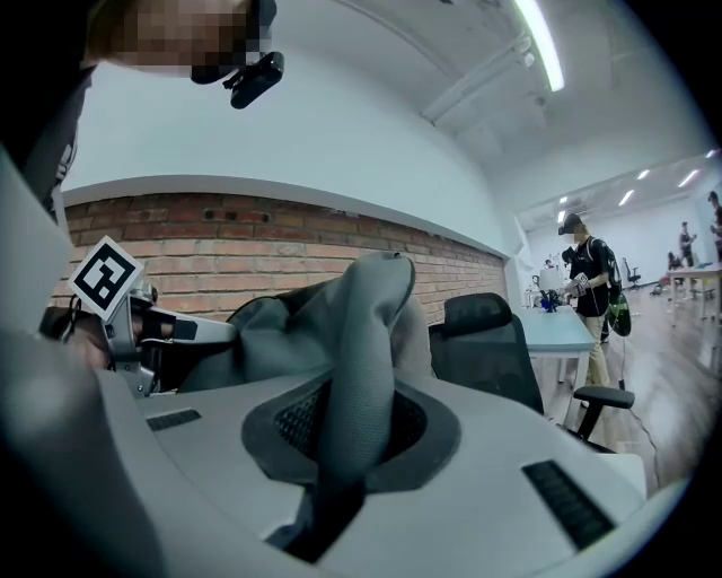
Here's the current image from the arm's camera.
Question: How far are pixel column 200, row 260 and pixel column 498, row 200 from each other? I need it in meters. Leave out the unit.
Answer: 3.307

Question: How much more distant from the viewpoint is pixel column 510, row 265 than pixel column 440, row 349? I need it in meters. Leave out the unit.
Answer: 1.353

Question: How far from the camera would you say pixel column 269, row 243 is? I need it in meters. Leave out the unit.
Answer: 0.544

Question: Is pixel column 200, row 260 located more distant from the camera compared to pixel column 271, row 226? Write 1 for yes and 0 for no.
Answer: 0

